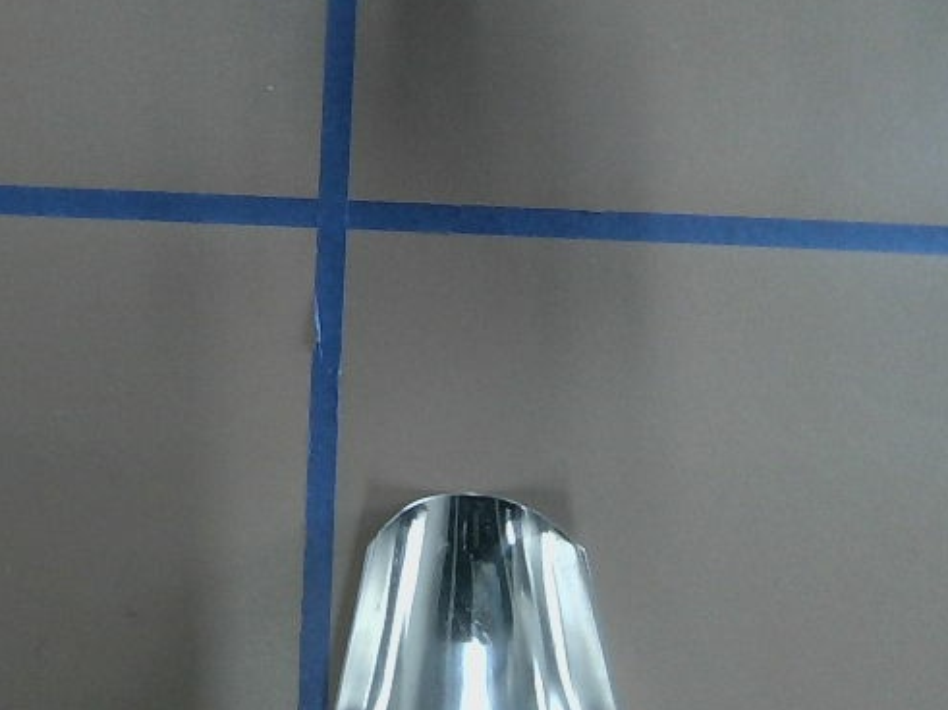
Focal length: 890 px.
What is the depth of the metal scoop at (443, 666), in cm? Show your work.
Actual size ≈ 8.9 cm
Edges: (344, 666), (605, 666)
Size in pixels = 605 - 344 = 261 px
Distance from the camera = focal length × actual size / size in pixels = 890 × 8.9 / 261 = 30.3 cm
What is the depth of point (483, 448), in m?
0.32
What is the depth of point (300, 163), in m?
0.31
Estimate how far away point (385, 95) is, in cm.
31.1
